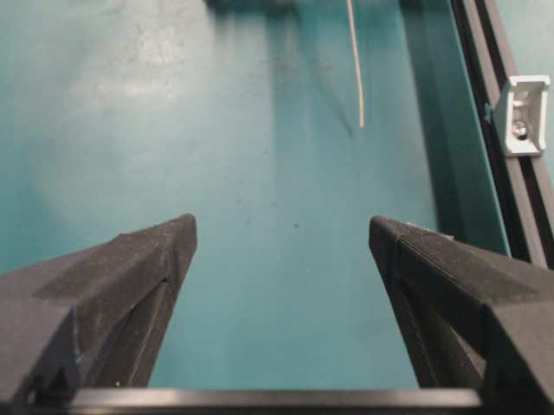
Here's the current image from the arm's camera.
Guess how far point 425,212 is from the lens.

29.4 cm

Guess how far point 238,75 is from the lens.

35.0 cm

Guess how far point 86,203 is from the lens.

30.4 cm

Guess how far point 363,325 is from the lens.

26.3 cm

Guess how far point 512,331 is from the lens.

8.7 cm

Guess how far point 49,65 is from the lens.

36.0 cm

